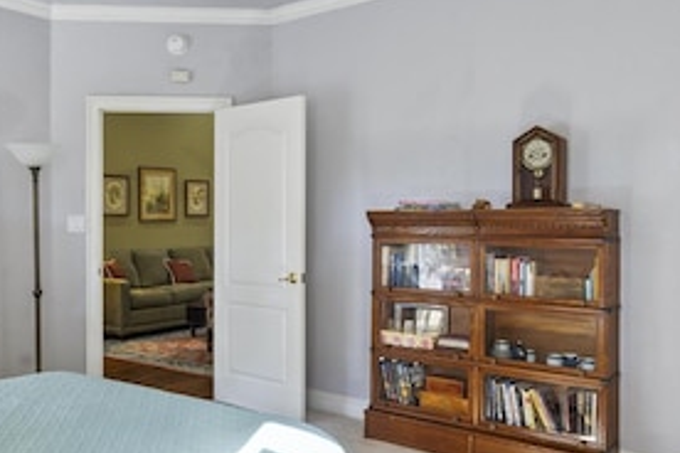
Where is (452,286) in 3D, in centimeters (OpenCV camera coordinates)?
(60, 32, 393)

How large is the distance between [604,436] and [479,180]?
1469mm

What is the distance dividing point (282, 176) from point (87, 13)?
1.75 m

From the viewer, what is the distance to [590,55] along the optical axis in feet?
12.1

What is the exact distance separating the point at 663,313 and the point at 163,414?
246 cm

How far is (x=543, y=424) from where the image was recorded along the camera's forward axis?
360 cm

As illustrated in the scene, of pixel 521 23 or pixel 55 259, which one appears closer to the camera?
pixel 521 23

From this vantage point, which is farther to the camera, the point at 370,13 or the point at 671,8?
the point at 370,13

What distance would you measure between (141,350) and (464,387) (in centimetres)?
376

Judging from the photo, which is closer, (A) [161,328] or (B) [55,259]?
(B) [55,259]

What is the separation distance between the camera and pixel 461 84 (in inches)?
163

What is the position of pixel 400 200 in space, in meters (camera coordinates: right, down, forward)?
(0.36, -0.16, 4.39)

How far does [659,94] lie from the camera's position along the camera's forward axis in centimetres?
351

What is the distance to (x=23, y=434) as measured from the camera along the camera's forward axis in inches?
79.5

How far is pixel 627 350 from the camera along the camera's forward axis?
3.62 m

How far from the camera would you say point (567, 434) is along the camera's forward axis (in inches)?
139

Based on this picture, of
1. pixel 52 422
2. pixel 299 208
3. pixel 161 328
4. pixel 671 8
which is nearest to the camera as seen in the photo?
pixel 52 422

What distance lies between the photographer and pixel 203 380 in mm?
5477

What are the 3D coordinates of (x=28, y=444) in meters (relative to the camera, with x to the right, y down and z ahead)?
(-0.87, 0.60, 1.94)

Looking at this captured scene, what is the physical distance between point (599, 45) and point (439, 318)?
5.45 feet

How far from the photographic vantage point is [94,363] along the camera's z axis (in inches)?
186

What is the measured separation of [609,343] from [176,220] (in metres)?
6.40

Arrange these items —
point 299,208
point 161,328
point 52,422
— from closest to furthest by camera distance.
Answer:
point 52,422
point 299,208
point 161,328
